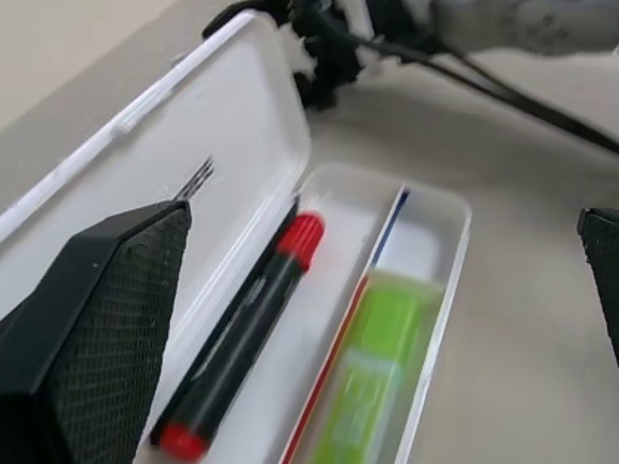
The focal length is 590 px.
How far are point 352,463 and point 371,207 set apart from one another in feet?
0.446

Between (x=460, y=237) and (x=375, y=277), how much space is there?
0.057 meters

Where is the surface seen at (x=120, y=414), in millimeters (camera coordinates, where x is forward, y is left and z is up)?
(77, 24, -23)

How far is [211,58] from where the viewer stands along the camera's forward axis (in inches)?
9.55

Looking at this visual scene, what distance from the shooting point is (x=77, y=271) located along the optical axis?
72 millimetres

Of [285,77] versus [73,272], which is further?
[285,77]

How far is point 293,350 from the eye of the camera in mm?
266

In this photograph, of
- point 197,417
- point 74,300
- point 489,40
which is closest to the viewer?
point 74,300

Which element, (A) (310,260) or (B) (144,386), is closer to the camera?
(B) (144,386)

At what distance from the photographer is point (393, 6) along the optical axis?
326mm

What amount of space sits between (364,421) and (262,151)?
0.133 metres

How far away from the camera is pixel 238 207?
273 mm

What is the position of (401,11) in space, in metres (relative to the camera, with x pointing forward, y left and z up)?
(0.326, -0.053, 0.128)

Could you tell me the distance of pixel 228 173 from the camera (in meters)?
0.263

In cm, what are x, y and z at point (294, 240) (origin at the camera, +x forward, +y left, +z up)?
(28.1, 0.7, -0.4)

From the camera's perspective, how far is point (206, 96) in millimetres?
244

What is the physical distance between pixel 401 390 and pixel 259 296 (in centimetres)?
7.2

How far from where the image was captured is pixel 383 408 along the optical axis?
23.2cm

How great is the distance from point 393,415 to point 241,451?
2.43 inches

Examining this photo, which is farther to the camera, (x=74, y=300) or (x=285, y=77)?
(x=285, y=77)

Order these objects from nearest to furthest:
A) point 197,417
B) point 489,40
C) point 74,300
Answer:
point 74,300
point 197,417
point 489,40

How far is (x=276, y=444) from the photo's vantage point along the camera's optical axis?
0.784 feet
